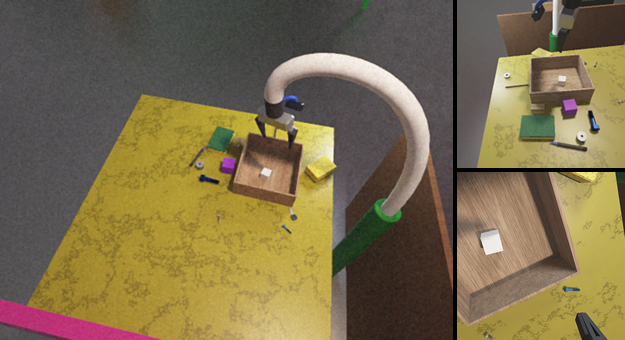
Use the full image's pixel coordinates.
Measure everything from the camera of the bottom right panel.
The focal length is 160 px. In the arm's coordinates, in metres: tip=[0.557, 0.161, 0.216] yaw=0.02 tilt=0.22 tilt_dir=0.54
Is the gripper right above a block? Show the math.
Block: at (491, 242)
Spot straight below the gripper: (497, 241)
Error right in the image: about -0.010 m
Error up in the image: about -0.002 m
Image right, in the arm's axes = (cos(yaw), sin(yaw)) = (cos(0.02), sin(0.02)) = (1.000, 0.020)
Image up, in the arm's axes = (-sin(yaw), cos(yaw)) = (-0.020, 1.000)
Move = error right * image right + error up * image up = -0.010 * (1.000, 0.020) + (-0.002) * (-0.020, 1.000) = (-0.010, -0.002) m
New position = tip + move = (0.557, 0.161) + (-0.010, -0.002) = (0.547, 0.159) m
Distance to move = sqrt((-0.010)^2 + (-0.002)^2) = 0.010 m
Lined up (within 0.02 m)? 0.010 < 0.02, so yes
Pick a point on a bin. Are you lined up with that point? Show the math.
Bin: at (472, 209)
Spot straight below the gripper: (497, 241)
Error right in the image: about -0.037 m
Error up in the image: about 0.045 m
Image right, in the arm's axes = (cos(yaw), sin(yaw)) = (cos(0.02), sin(0.02)) = (1.000, 0.020)
Image up, in the arm's axes = (-sin(yaw), cos(yaw)) = (-0.020, 1.000)
Move = error right * image right + error up * image up = -0.037 * (1.000, 0.020) + 0.045 * (-0.020, 1.000) = (-0.038, 0.044) m
New position = tip + move = (0.557, 0.161) + (-0.038, 0.044) = (0.519, 0.205) m
Distance to move = sqrt((-0.038)^2 + 0.044^2) = 0.058 m
Lined up (within 0.02 m)? 0.058 >= 0.02, so no
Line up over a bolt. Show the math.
Bolt: at (571, 289)
Spot straight below the gripper: (497, 241)
Error right in the image: about 0.161 m
Error up in the image: about -0.131 m
Image right, in the arm's axes = (cos(yaw), sin(yaw)) = (cos(0.02), sin(0.02)) = (1.000, 0.020)
Image up, in the arm's axes = (-sin(yaw), cos(yaw)) = (-0.020, 1.000)
Move = error right * image right + error up * image up = 0.161 * (1.000, 0.020) + (-0.131) * (-0.020, 1.000) = (0.164, -0.128) m
New position = tip + move = (0.557, 0.161) + (0.164, -0.128) = (0.721, 0.033) m
Distance to move = sqrt(0.164^2 + (-0.128)^2) = 0.208 m
Lined up before the move (within 0.02 m)? 0.208 >= 0.02, so no
